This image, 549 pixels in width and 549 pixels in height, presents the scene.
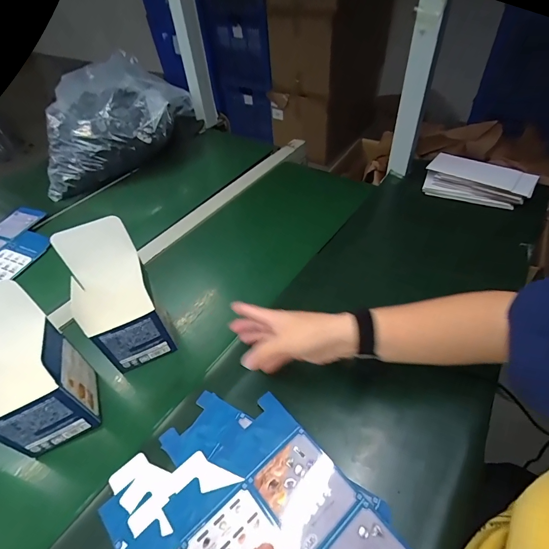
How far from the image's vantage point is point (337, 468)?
35.1cm

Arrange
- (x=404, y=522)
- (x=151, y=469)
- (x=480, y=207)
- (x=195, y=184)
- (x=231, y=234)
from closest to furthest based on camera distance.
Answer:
(x=404, y=522) < (x=151, y=469) < (x=480, y=207) < (x=195, y=184) < (x=231, y=234)

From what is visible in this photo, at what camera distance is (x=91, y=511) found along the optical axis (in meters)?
0.339

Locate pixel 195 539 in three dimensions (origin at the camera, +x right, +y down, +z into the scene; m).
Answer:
(-0.076, 0.253, 0.319)

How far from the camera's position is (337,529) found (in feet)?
1.046

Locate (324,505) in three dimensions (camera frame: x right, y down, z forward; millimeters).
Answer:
(49, 229, 332)

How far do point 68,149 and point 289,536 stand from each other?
2.636 ft

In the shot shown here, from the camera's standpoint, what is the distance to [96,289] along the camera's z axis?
439 mm

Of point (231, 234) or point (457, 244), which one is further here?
point (231, 234)

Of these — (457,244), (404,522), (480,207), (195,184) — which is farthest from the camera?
(195,184)

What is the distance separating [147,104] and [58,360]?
2.057 feet

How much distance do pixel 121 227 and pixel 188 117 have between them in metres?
0.667

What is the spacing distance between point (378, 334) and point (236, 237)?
868 mm

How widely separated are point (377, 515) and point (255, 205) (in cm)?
84.1

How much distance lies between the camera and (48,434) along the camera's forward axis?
0.378 metres

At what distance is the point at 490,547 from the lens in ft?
1.102

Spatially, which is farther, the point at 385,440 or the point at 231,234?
the point at 231,234

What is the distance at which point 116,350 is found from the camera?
0.425 metres

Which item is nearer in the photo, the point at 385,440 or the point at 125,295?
the point at 385,440

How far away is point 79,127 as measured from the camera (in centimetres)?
71.4

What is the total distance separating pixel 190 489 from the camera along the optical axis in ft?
1.141

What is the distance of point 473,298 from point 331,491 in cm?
24.7

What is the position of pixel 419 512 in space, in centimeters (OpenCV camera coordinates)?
(14.3, 23.3, 32.8)
